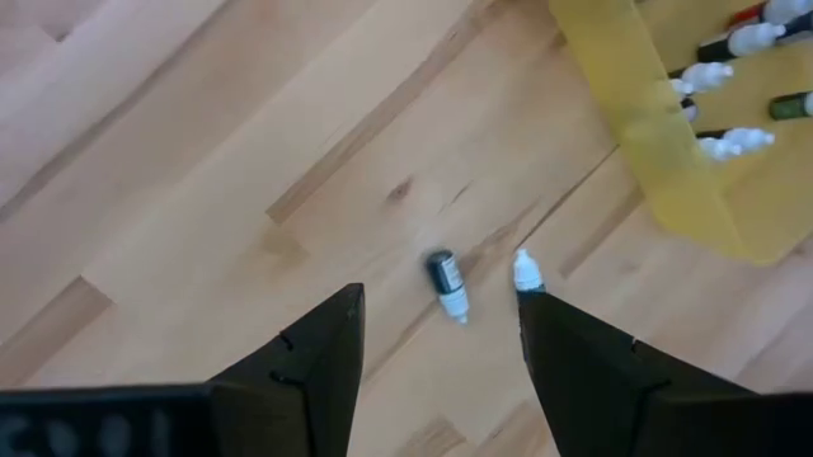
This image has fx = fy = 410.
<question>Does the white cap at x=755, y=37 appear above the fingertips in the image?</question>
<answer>Yes.</answer>
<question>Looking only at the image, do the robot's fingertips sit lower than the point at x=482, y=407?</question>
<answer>No.</answer>
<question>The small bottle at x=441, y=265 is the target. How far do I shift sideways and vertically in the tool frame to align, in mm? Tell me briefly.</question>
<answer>You'd move 8 mm right and 50 mm down.</answer>
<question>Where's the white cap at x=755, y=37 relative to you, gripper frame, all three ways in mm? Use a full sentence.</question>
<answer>The hand-frame displacement from the fingertips to the white cap at x=755, y=37 is 204 mm right, 83 mm up and 185 mm forward.</answer>
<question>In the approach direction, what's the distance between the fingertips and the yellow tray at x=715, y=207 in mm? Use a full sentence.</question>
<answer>Only counting the approach direction, the yellow tray at x=715, y=207 is forward of the fingertip plane by 133 mm.</answer>
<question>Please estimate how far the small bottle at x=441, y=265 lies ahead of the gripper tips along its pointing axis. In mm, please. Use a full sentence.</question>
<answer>The forward offset of the small bottle at x=441, y=265 from the gripper's fingertips along the tool axis is 133 mm.</answer>
